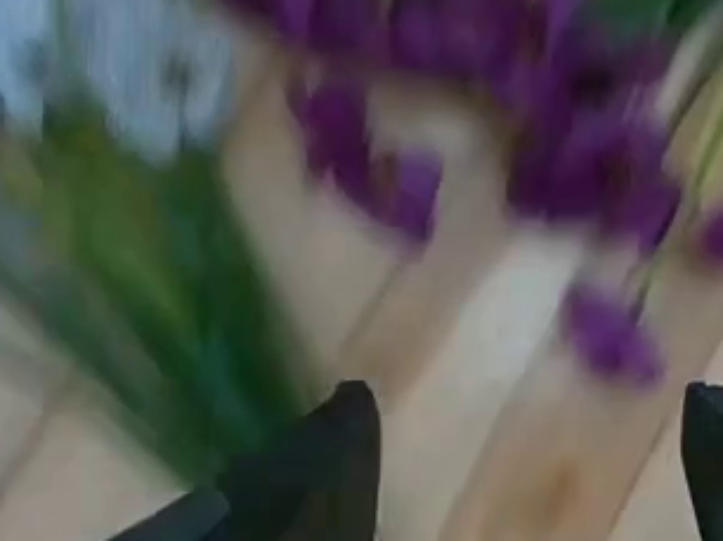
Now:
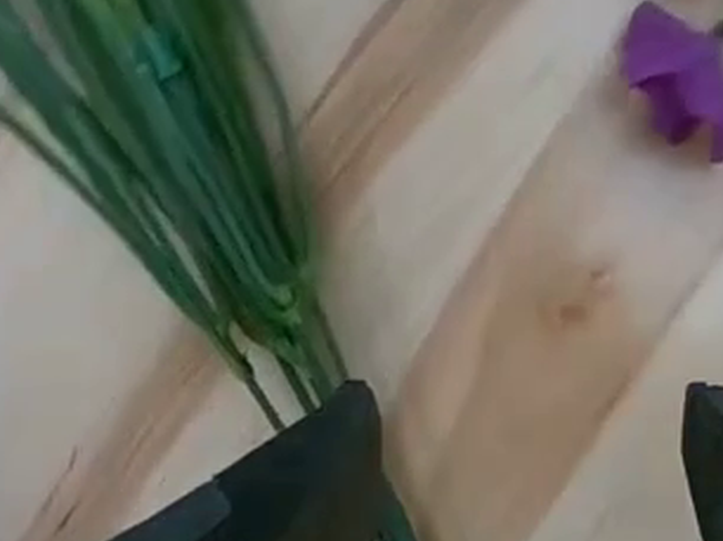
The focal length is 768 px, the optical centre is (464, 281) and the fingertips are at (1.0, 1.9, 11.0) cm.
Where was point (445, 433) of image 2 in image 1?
out of view
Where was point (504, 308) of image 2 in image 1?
[493, 519]
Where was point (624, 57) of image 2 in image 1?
[570, 312]
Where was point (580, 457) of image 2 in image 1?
out of view
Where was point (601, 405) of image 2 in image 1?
out of view
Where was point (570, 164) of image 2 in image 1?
[536, 398]
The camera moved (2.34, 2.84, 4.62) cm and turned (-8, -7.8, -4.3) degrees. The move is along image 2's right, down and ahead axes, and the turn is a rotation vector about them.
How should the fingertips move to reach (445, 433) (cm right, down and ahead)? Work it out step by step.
In image 1: out of view, so can't triangulate
Depth ≈ 15.6 cm
Right of the camera = (x - centre x) × depth / focal length = (445 - 464) × 15.6 / 768 = -0.4 cm
Down from the camera = (y - centre y) × depth / focal length = (433 - 281) × 15.6 / 768 = 3.1 cm
Offset = (right, down, depth) - fingertips = (-0.4, 3.1, 15.6) - (1.0, 1.9, 11.0) = (-1.4, 1.2, 4.6) cm
Between the fingers? no
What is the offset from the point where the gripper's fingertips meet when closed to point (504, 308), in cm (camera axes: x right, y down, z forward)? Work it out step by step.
In image 1: (493, 519)
Lens distortion: small
With the camera's turn undone = (493, 519) rotated by (8, 7.8, 4.3) degrees = (583, 413)
Shift in y = 413 - 308 = 105 px
Pixels from centre = 413 - 281 = 132 px
Depth = (focal length × move down - pixels from centre × move ahead) / shift = (768 × 2.84 - 132 × 4.62) / 105 = (2181.12 - 609.84) / 105 = 1571.28 / 105 = 15.0 cm
Right of the camera = (x - centre x) × depth / focal length = (504 - 464) × 15.0 / 768 = 0.8 cm
Down from the camera = (y - centre y) × depth / focal length = (308 - 281) × 15.0 / 768 = 0.5 cm
Offset = (right, down, depth) - fingertips = (0.8, 0.5, 15.0) - (1.0, 1.9, 11.0) = (-0.2, -1.4, 4.0) cm
Between the fingers? no
